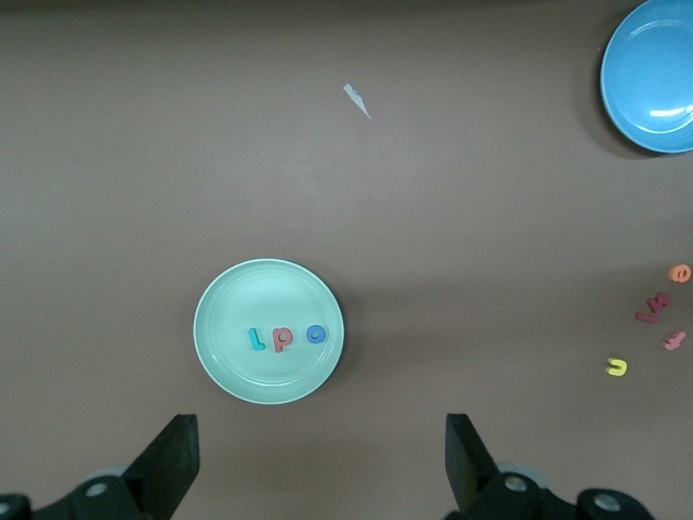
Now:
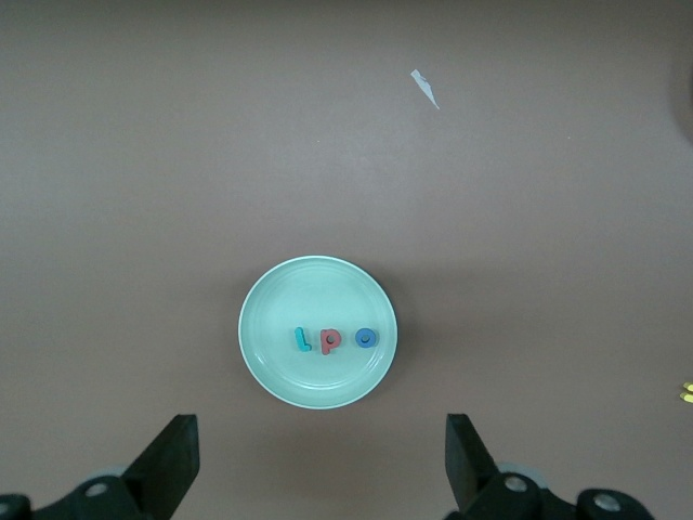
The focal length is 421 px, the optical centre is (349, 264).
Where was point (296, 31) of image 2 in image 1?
[235, 52]
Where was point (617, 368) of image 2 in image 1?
[549, 350]
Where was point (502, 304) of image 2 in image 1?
[441, 296]
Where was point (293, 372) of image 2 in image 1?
[249, 370]
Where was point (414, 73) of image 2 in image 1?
[346, 87]
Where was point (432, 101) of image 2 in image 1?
[364, 112]
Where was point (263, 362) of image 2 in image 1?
[219, 362]
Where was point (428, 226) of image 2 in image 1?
[367, 227]
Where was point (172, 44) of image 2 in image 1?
[119, 67]
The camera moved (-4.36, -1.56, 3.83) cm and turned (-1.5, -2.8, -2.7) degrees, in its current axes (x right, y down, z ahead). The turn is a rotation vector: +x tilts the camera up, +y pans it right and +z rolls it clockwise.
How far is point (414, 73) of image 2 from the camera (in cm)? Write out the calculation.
Same point in image 1: (346, 87)
Lens distortion: small
Corrected for the turn = (346, 87) rotated by (1.5, 2.8, 2.7) degrees = (375, 74)
Disparity in x = 375 - 414 = -39 px
Pixels from centre = 375 - 349 = 26 px
Depth = (focal length · move right - pixels from centre · move ahead) / disparity = (421 · (-4.36) - 26 · 3.83) / (-39) = (-1835.56 - 99.58) / (-39) = -1935.14 / (-39) = 49.6 cm
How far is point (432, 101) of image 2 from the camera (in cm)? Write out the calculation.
Same point in image 1: (364, 112)
Lens distortion: small
Corrected for the turn = (364, 112) rotated by (1.5, 2.8, 2.7) degrees = (392, 100)
Disparity in x = 392 - 432 = -40 px
Pixels from centre = 392 - 349 = 43 px
Depth = (focal length · move right - pixels from centre · move ahead) / disparity = (421 · (-4.36) - 43 · 3.83) / (-40) = (-1835.56 - 164.69) / (-40) = -2000.25 / (-40) = 50.0 cm
